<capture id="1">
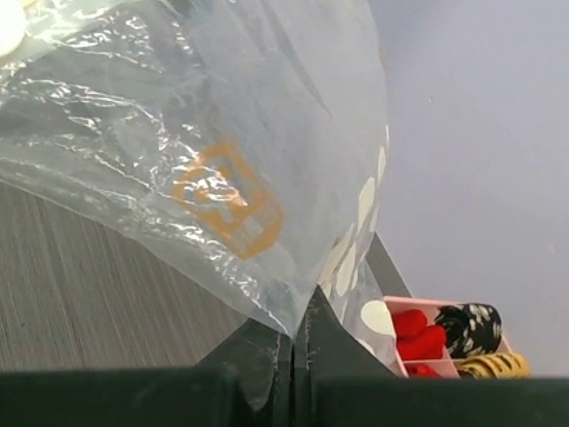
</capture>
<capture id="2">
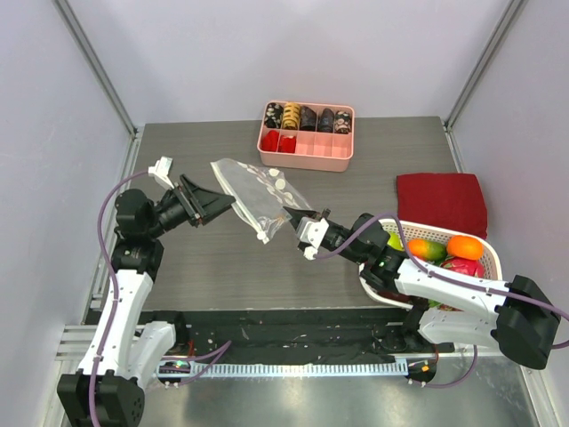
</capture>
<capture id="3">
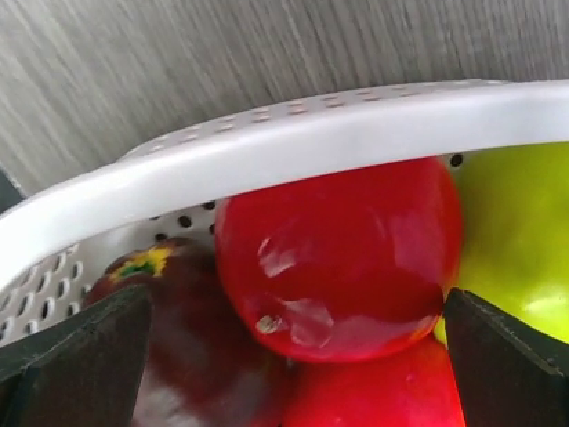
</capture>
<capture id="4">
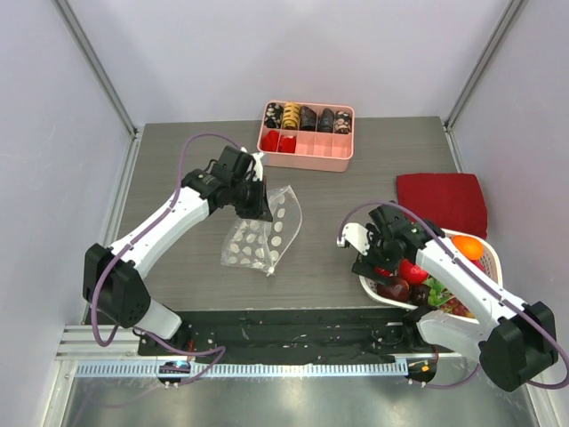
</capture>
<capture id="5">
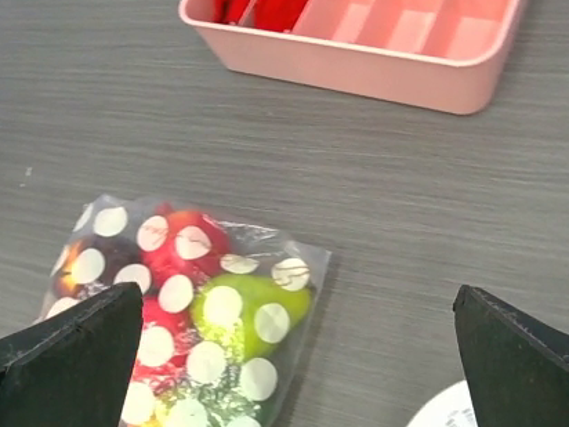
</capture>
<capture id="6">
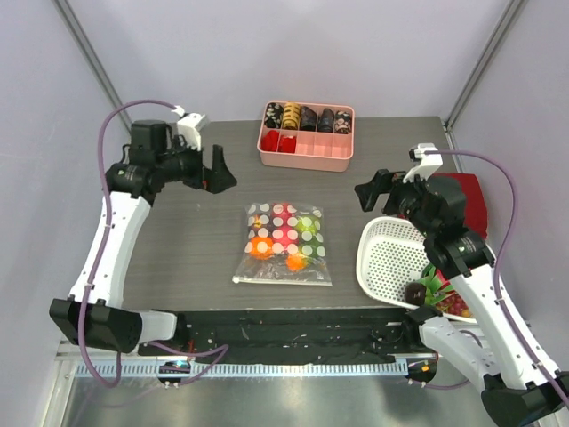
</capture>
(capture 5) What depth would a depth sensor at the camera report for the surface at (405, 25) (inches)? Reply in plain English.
It's about 20.9 in away.
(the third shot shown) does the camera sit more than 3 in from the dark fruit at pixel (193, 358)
yes
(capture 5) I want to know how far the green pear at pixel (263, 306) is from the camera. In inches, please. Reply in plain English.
I'd say 15.5 in.
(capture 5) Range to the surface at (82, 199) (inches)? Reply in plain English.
Maybe 22.8 in.
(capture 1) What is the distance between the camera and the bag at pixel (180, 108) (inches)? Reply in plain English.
Its depth is about 4.7 in.
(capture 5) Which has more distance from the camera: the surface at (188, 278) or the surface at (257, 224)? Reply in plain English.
I'd go with the surface at (257, 224).
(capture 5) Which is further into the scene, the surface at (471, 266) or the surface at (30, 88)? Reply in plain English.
The surface at (30, 88) sits farther back.
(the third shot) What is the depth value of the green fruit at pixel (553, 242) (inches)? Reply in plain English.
It's about 6.0 in away.
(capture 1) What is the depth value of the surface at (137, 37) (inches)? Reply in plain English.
It's 4.5 in away.
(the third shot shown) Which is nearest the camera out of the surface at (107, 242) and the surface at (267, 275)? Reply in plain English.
It looks like the surface at (267, 275) is nearer.
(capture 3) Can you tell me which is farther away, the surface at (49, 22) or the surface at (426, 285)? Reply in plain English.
I think the surface at (49, 22).
